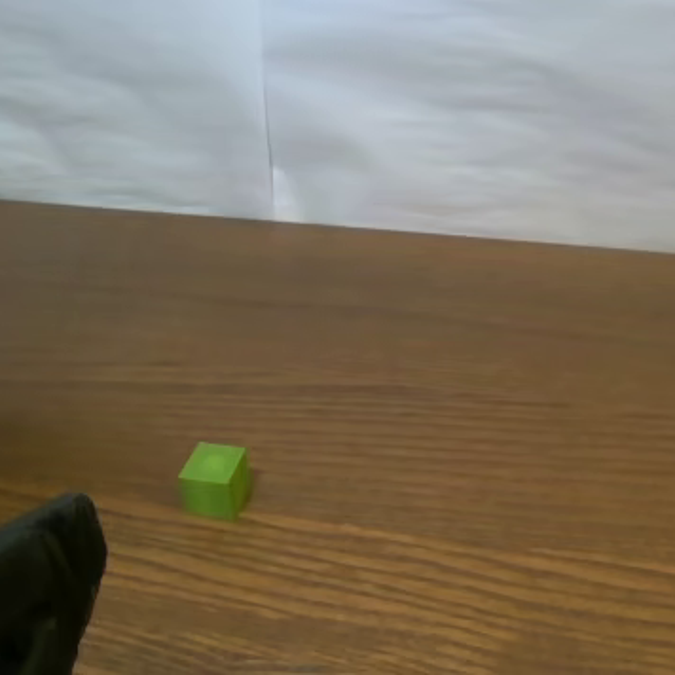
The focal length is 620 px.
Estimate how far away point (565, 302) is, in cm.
52.0
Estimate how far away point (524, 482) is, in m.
0.343
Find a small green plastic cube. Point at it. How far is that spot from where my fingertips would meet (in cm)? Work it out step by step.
Where the fingertips would meet: at (404, 531), depth ≈ 9.9 cm
Small green plastic cube: at (213, 476), depth ≈ 30.5 cm
Forward = object depth - fingertip depth = 30.5 - 9.9 = 20.6 cm
Right of the fingertips ≈ -9.3 cm
Down from the fingertips ≈ 3.7 cm
Total distance = sqrt(forward^2 + right^2 + down^2) = sqrt(20.6^2 + (-9.3)^2 + 3.7^2) = 22.9 cm
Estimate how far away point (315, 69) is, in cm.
57.5
